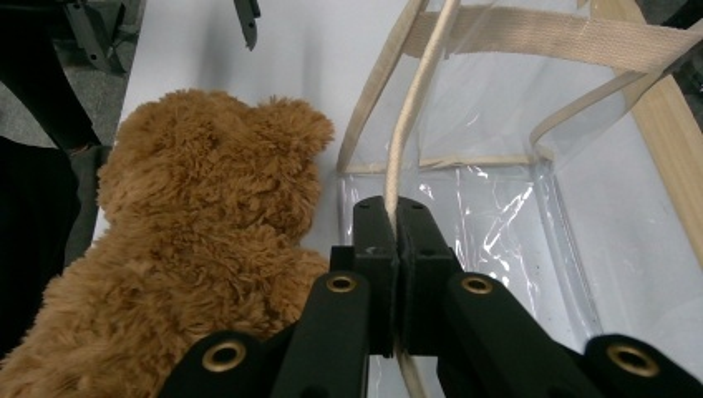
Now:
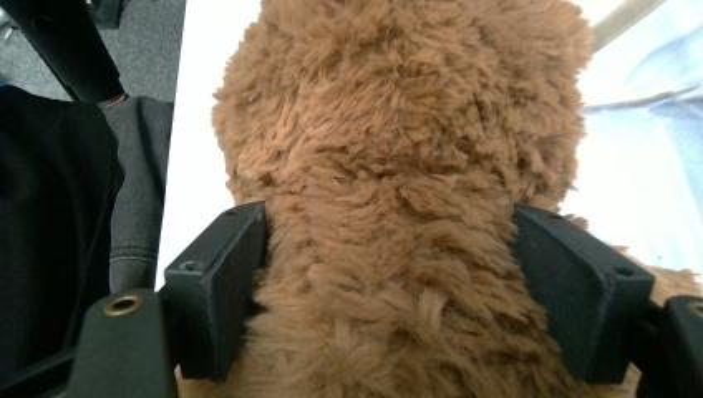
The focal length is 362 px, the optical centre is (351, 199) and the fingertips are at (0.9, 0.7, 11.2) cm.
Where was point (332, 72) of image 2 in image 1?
[146, 175]
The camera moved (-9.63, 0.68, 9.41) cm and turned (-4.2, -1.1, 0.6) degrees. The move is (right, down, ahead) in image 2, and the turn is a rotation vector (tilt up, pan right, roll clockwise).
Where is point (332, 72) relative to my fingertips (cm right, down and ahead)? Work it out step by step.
Same point in image 1: (146, 175)
Lens distortion: small
Corrected for the turn = (146, 175) rotated by (4.2, 1.1, -0.6) degrees = (153, 151)
Parallax in x = 153 − 332 = -179 px
Pixels from centre = 153 − 351 = -198 px
Depth = (focal length × move right − pixels from centre × move ahead) ÷ parallax = (362 × (-9.63) − (-198) × 9.41) ÷ (-179) = (-3486.06 − (-1863.18)) ÷ (-179) = -1622.88 ÷ (-179) = 9.1 cm
Right of the camera = (x − centre x) × depth ÷ focal length = (332 − 351) × 9.1 ÷ 362 = -0.5 cm
Down from the camera = (y − centre y) × depth ÷ focal length = (72 − 199) × 9.1 ÷ 362 = -3.2 cm
Offset = (right, down, depth) − fingertips = (-0.5, -3.2, 9.1) − (0.9, 0.7, 11.2) = (-1.4, -3.9, -2.1) cm
Between the fingers? no
